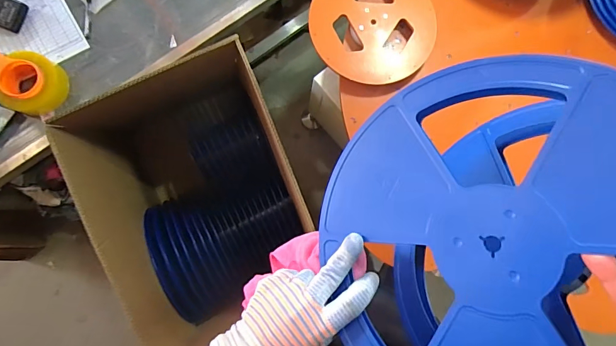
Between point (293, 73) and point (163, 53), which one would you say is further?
point (293, 73)

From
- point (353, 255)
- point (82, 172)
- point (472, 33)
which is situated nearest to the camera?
point (353, 255)

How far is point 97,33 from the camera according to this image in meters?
0.846

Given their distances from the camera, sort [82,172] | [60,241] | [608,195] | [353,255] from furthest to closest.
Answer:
[60,241] → [82,172] → [353,255] → [608,195]

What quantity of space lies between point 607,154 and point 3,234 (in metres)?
1.242

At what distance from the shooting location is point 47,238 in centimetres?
115.5

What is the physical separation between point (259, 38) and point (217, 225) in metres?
0.673

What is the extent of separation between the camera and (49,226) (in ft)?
3.704

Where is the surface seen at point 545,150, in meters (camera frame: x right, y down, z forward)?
(0.192, -0.018, 0.289)

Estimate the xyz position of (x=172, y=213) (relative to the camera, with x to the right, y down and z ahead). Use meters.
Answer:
(-0.332, 0.098, 0.914)

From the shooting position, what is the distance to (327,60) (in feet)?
2.512

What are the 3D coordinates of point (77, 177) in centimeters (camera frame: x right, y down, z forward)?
(-40.3, 0.6, 65.4)

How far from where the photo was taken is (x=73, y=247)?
1280 mm

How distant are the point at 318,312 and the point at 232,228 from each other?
61.8cm

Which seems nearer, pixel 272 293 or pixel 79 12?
pixel 272 293

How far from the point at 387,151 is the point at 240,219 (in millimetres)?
639

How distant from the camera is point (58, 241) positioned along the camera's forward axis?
120.3 centimetres

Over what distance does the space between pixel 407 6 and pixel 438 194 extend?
60.5 centimetres

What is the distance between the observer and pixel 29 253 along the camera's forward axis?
45.23 inches

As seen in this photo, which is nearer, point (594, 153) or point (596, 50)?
point (594, 153)

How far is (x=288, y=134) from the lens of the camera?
1272 mm

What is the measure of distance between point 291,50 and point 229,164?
2.054ft

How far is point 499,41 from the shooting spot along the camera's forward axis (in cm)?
82.2
